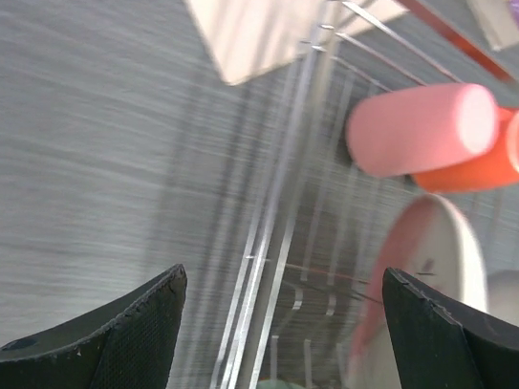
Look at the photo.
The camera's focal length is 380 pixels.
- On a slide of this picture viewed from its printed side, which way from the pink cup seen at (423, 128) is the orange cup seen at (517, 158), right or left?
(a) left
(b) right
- b
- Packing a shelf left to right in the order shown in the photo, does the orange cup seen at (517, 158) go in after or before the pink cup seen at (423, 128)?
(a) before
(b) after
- b
